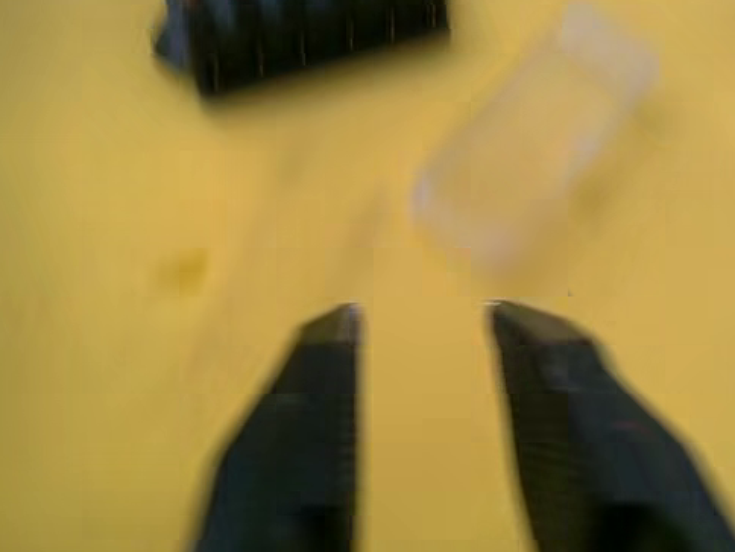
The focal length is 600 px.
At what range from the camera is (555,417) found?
0.228ft

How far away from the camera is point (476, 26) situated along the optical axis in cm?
21.4

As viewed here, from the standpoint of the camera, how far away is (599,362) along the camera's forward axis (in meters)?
0.075

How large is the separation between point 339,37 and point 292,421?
0.527ft

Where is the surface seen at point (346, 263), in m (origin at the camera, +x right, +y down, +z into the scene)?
(-0.006, -0.004, 0.177)

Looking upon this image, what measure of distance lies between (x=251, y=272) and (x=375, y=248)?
0.038 meters

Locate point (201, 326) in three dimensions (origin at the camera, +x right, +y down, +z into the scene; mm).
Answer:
(-47, 14, 172)

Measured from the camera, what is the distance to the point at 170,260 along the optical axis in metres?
0.180

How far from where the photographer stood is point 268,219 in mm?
186

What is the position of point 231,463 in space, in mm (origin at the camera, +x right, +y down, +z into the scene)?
(-14, 20, 64)

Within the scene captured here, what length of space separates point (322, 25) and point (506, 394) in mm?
145

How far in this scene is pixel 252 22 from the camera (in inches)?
7.20

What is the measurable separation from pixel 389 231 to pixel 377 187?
0.017 metres

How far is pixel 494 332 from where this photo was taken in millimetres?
95

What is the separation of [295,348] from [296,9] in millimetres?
139

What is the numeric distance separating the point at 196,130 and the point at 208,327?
0.224ft

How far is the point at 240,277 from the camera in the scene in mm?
178

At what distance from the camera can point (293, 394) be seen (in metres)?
0.070
